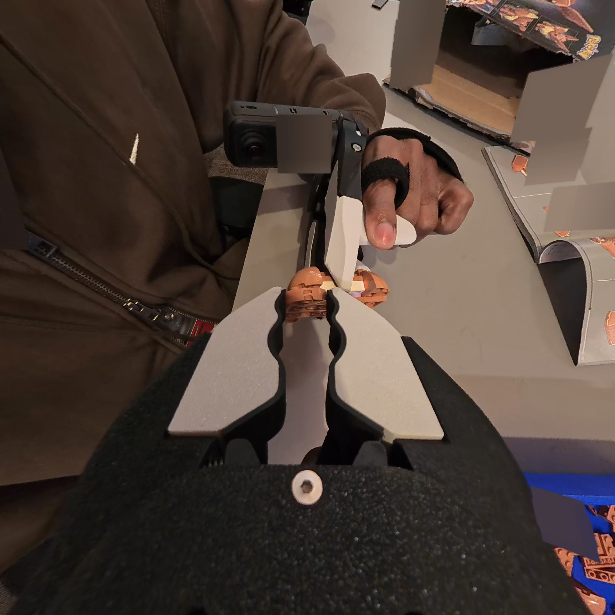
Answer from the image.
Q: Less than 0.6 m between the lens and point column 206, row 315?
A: Yes
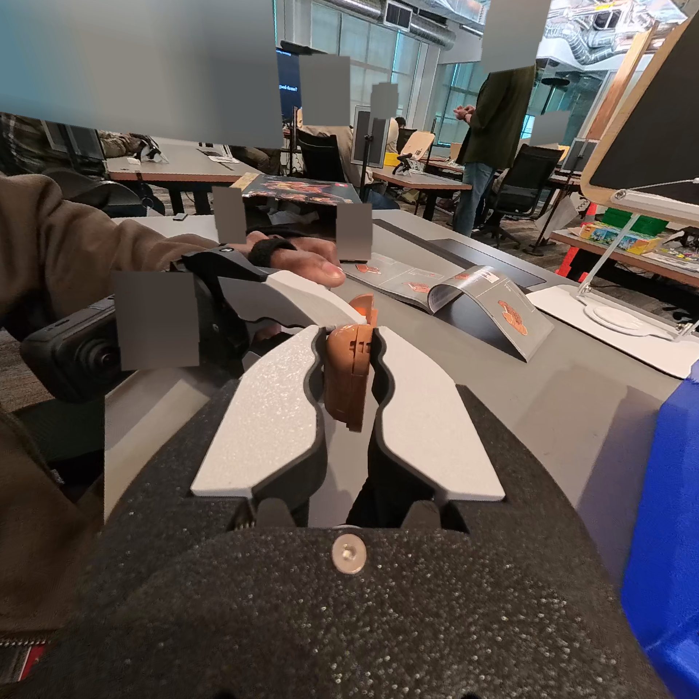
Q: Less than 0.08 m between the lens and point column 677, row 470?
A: No
